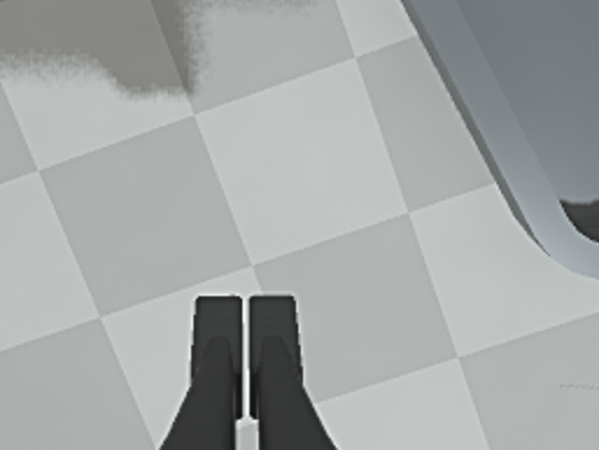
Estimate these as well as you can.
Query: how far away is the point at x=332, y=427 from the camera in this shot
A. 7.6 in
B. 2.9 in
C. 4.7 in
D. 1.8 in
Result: A. 7.6 in
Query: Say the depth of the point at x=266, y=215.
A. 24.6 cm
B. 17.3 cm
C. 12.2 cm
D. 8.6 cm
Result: B. 17.3 cm
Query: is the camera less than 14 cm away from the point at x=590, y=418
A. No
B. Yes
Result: A. No
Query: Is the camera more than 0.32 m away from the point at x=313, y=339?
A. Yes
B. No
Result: B. No
